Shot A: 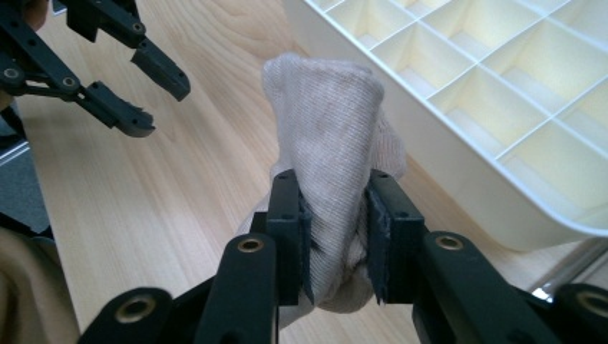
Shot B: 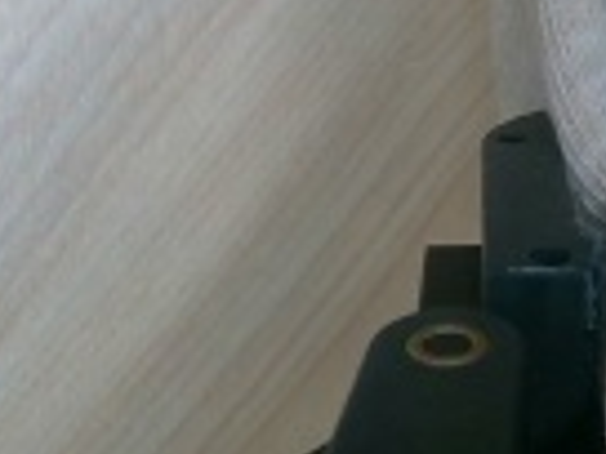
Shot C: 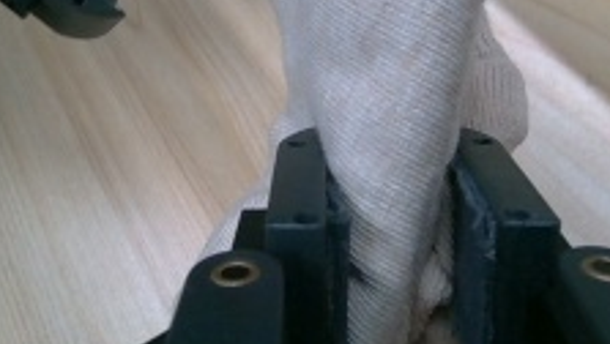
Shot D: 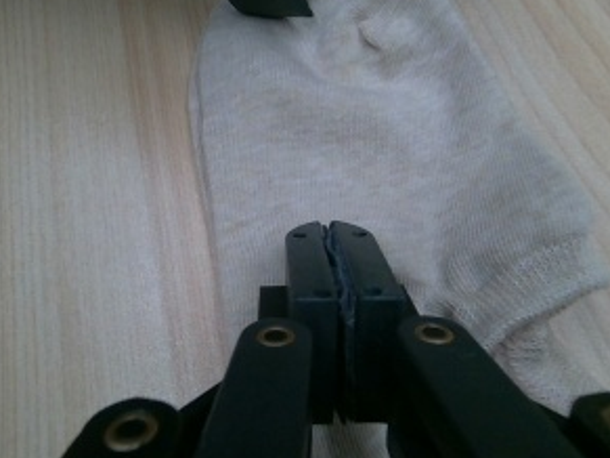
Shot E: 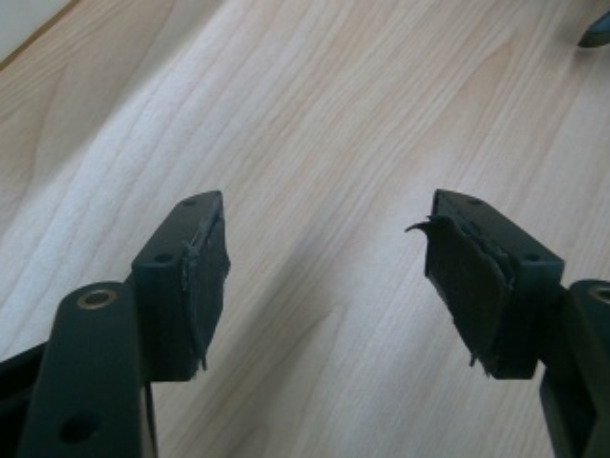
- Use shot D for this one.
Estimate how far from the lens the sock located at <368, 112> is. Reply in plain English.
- I'd estimate 0.129 metres.
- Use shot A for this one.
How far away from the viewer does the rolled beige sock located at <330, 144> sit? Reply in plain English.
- It's roughly 0.081 metres from the lens.
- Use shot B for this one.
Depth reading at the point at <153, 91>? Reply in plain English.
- Looks like 0.150 metres.
